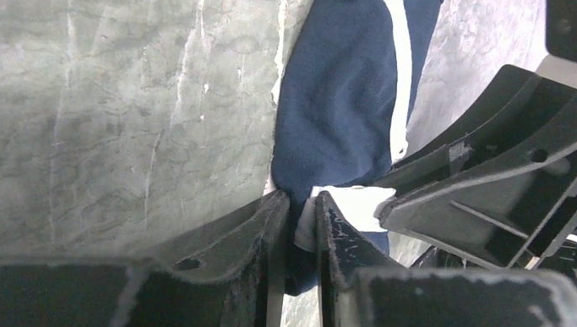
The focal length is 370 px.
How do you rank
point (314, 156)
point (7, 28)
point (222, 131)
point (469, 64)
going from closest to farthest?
point (7, 28), point (222, 131), point (314, 156), point (469, 64)

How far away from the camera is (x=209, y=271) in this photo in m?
0.07

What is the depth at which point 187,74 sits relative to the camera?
0.10 meters

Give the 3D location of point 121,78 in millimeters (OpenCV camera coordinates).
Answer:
(-41, -21, 92)

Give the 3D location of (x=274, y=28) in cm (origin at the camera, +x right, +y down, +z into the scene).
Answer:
(-0.5, -4.7, 12.6)

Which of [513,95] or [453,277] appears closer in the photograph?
[453,277]

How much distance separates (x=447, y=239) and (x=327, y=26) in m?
0.12

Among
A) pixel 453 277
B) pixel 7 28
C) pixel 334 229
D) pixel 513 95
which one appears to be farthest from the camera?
pixel 513 95

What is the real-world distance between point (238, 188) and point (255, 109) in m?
0.03

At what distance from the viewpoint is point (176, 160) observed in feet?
0.36

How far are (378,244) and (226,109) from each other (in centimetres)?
10.8

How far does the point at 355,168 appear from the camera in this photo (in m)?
0.16

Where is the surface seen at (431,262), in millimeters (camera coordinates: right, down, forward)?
(143, 99, 357)

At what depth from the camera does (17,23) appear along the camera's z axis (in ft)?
0.24

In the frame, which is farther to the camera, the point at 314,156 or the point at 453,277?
the point at 314,156

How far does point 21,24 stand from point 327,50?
0.10m

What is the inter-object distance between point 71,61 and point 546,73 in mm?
230

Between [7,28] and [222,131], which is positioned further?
[222,131]

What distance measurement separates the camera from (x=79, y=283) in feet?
0.12

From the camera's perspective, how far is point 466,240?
7.17 inches

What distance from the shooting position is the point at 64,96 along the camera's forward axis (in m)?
0.08

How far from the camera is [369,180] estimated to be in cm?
17.6

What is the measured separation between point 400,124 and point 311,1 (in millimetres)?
75
